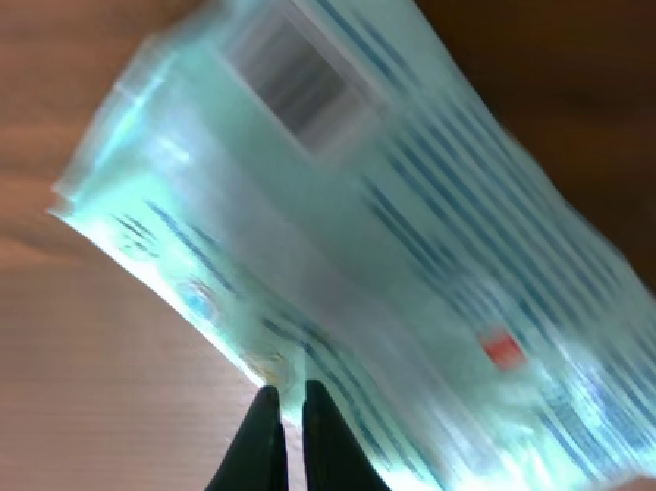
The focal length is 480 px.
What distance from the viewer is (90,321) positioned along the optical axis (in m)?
0.12

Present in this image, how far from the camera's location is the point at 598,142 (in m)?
0.09

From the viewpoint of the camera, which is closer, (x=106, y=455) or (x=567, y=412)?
(x=567, y=412)

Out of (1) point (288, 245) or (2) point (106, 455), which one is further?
(2) point (106, 455)

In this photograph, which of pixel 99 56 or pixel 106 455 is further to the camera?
pixel 106 455

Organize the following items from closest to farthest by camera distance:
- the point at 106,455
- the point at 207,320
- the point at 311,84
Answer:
the point at 311,84 < the point at 207,320 < the point at 106,455

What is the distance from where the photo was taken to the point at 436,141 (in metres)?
0.10

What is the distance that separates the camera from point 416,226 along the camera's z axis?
0.10m

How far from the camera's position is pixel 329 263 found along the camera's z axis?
0.11 metres

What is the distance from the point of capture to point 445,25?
0.09 meters

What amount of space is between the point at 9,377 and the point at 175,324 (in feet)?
0.20

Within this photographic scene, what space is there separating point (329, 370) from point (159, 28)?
84 mm

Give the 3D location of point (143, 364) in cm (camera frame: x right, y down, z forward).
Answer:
(-5.0, 3.2, 12.4)

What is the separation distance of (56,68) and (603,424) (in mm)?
143

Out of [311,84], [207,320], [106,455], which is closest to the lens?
[311,84]

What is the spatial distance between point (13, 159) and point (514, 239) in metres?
0.12

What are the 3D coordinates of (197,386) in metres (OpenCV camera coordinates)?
(-0.035, 0.038, 0.124)

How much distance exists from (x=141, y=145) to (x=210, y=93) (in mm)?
20

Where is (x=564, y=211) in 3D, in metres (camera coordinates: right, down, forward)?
(0.046, -0.007, 0.098)

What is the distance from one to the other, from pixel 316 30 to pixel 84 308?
0.295 feet

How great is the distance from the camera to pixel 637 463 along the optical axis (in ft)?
0.36

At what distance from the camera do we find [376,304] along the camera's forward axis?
0.11 metres

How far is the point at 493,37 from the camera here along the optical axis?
3.54 inches
